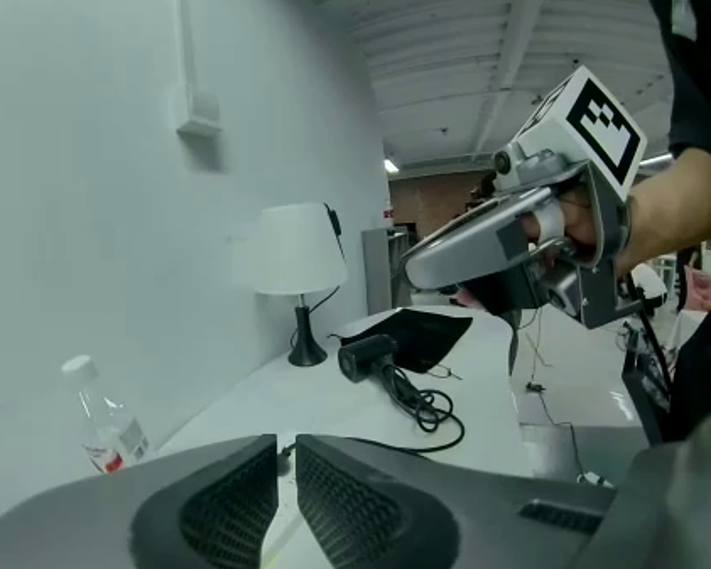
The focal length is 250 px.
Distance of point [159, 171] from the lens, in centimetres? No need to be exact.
I'd estimate 33 centimetres.
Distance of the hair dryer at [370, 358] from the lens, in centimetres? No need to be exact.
I'd estimate 49 centimetres.
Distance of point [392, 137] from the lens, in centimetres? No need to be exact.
I'd estimate 418 centimetres.
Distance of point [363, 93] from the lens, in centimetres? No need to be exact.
I'd estimate 164 centimetres.
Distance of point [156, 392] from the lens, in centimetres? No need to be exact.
I'd estimate 30 centimetres.
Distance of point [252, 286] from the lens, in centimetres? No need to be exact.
I'd estimate 55 centimetres.
